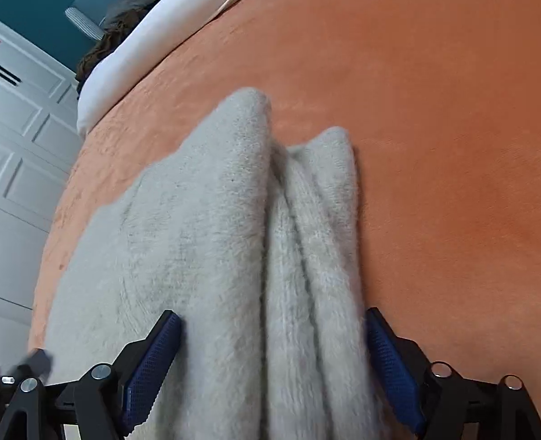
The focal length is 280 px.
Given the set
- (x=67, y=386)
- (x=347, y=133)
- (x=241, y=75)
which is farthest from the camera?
(x=241, y=75)

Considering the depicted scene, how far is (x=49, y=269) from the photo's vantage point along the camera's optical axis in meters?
0.474

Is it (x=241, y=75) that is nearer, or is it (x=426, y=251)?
(x=426, y=251)

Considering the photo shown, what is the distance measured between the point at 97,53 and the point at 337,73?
1027mm

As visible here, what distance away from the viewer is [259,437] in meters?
0.080

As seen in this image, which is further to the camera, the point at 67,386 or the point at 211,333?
the point at 211,333

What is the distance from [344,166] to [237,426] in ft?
0.437

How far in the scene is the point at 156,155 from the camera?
329 mm

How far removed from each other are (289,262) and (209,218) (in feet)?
0.149

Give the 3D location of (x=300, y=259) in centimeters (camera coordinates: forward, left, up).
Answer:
(11.7, -1.3, -1.7)

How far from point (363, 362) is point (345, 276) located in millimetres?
35

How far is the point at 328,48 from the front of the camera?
0.231m

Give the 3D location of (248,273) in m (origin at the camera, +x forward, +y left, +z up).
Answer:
(0.112, 0.009, -0.021)

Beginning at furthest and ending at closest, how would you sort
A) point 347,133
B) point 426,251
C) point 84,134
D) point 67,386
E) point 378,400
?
point 84,134, point 347,133, point 426,251, point 378,400, point 67,386

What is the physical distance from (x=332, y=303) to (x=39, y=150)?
1770 millimetres

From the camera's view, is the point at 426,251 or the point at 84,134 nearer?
the point at 426,251

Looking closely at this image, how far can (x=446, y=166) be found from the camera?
125 millimetres

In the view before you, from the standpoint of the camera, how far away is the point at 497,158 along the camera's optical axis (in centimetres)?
10.9

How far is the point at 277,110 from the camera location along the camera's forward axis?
224 mm

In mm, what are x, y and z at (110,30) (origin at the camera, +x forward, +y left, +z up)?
(757, 600, 736)

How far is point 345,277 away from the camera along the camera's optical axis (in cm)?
10.9

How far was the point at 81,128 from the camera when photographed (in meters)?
0.823

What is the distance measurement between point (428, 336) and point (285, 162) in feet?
0.367
